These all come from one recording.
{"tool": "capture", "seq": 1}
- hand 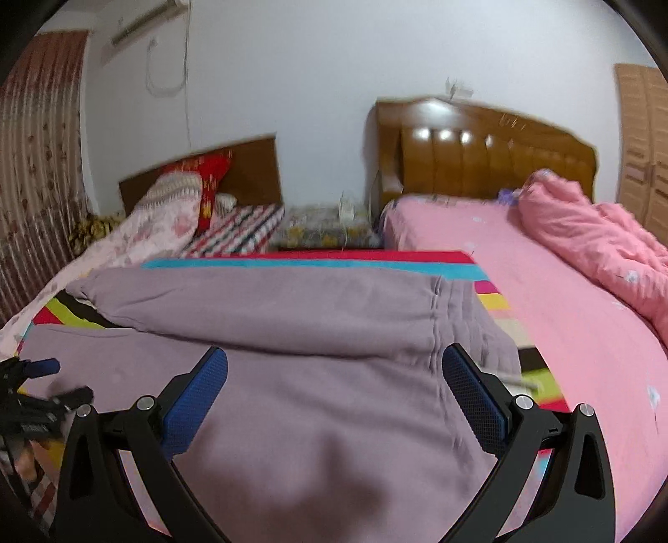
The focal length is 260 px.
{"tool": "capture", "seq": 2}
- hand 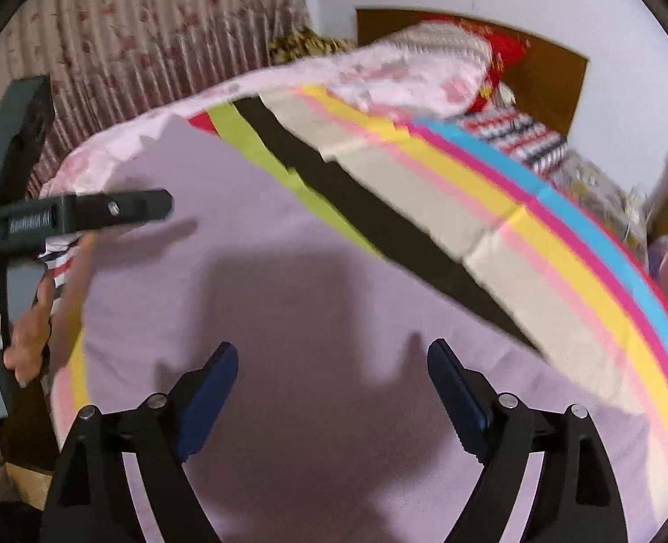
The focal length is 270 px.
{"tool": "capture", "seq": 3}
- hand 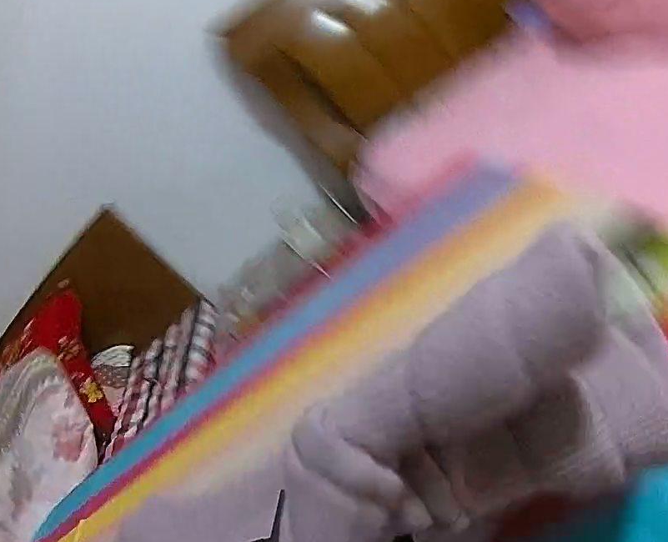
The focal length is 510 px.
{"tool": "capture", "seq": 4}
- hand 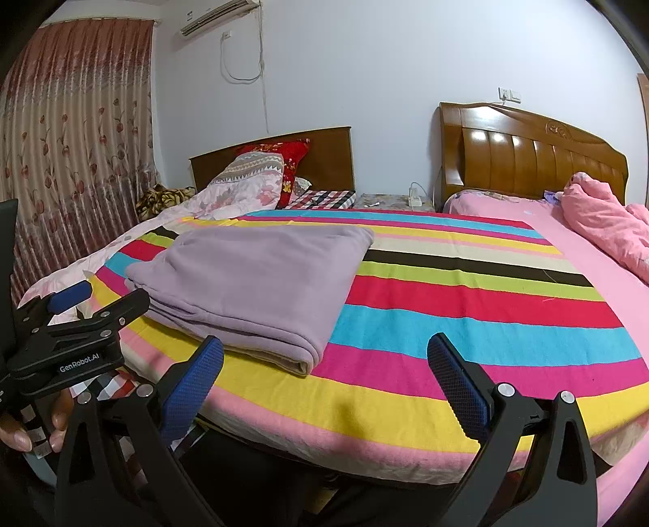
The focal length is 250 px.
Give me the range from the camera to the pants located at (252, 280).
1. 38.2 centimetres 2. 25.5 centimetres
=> 2. 25.5 centimetres
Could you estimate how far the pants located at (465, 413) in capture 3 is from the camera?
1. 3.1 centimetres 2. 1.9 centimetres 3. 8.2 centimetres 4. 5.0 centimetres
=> 3. 8.2 centimetres
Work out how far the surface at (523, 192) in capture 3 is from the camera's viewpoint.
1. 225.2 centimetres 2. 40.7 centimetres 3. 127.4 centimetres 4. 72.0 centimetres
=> 2. 40.7 centimetres
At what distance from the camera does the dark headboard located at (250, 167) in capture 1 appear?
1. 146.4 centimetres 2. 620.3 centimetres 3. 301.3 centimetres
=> 1. 146.4 centimetres
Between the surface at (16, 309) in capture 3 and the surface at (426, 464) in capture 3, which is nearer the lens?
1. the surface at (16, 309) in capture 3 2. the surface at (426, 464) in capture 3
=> 2. the surface at (426, 464) in capture 3
